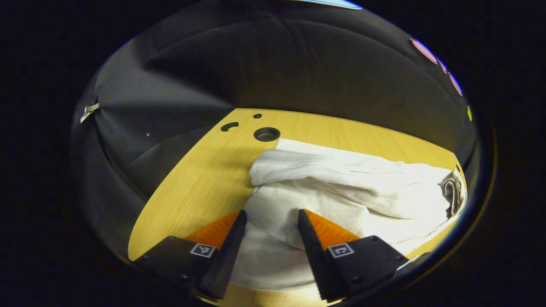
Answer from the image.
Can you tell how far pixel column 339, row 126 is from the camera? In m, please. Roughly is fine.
It's about 0.30 m away.
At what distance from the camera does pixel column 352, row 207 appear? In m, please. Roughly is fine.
Roughly 0.12 m.
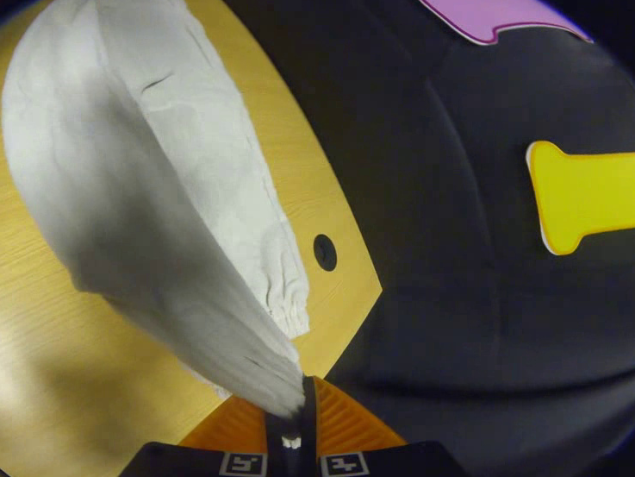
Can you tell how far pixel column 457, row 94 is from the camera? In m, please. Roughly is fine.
It's about 0.27 m away.
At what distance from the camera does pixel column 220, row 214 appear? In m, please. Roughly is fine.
Roughly 0.24 m.
